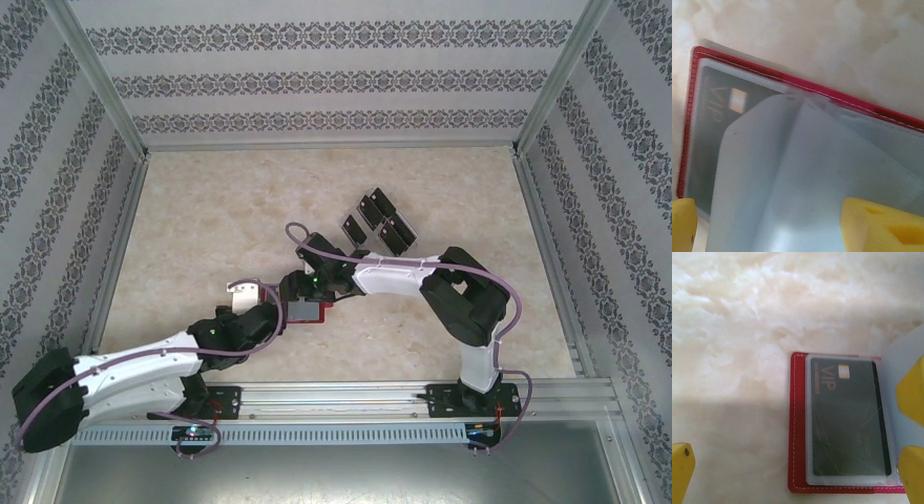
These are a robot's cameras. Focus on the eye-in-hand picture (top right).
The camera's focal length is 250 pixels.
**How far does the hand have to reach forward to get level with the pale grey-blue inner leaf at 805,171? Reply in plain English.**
The fingertips would draw level with the pale grey-blue inner leaf at 805,171 after a forward move of 1.7 centimeters.

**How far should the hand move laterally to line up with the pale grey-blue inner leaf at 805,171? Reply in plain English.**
To be in line with the pale grey-blue inner leaf at 805,171, the fingertips should slide 1.6 centimeters to the right.

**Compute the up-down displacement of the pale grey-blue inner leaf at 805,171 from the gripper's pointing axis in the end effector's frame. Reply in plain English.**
The up/down offset of the pale grey-blue inner leaf at 805,171 from the tool axis, in the gripper's own frame, is 0.5 centimeters up.

